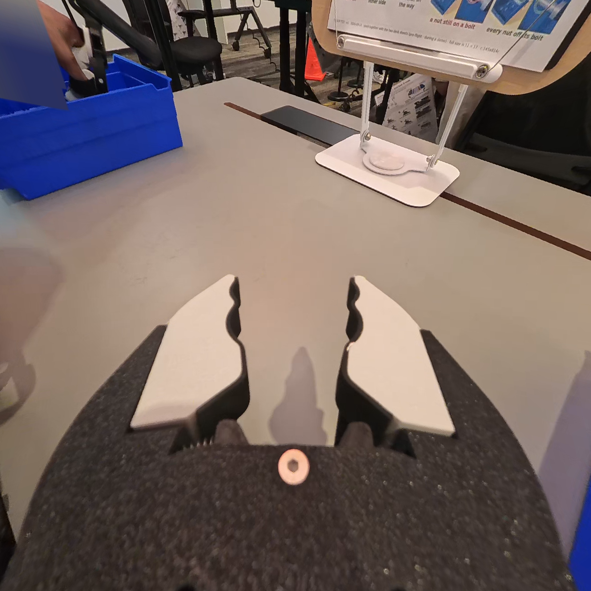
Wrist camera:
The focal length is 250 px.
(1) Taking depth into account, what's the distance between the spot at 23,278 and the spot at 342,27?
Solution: 52.1 cm
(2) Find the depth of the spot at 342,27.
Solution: 34.3 cm
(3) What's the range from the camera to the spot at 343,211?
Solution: 37.6 cm
